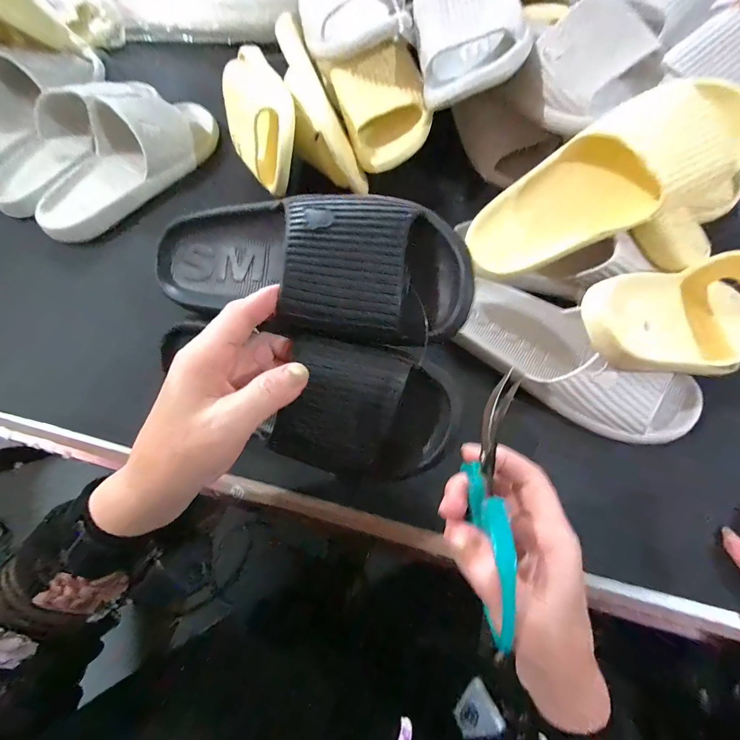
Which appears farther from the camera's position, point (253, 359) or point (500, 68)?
point (500, 68)

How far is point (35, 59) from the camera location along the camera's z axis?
1.541 ft

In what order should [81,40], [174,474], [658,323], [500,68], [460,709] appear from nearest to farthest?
[174,474] → [460,709] → [658,323] → [500,68] → [81,40]

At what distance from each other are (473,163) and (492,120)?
49mm

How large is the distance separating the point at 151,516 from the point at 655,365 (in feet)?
1.218

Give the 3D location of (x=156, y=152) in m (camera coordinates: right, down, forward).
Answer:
(-0.269, -0.273, 0.429)

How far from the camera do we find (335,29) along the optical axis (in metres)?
0.370

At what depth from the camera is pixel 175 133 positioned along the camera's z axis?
43.7cm

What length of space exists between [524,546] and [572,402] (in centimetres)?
16.2

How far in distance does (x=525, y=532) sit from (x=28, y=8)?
82.0 cm

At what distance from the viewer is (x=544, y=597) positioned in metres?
0.179

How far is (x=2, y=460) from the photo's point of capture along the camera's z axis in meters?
0.634

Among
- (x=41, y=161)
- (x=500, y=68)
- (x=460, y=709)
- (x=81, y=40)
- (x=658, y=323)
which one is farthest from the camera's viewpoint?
(x=81, y=40)

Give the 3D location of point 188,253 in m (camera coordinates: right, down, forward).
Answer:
(-0.162, -0.105, 0.305)

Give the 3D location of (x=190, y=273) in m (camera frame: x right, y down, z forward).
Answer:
(-0.162, -0.087, 0.309)

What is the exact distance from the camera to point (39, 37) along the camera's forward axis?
47.1cm

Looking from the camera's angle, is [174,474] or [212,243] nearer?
[174,474]

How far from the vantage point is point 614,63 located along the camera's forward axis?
1.054 feet

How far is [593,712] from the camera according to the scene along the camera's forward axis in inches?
7.91

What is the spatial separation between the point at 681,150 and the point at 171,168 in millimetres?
546

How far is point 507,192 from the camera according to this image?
13.47 inches

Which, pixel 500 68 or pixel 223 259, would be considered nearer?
pixel 223 259

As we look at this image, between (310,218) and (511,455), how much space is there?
0.202 metres
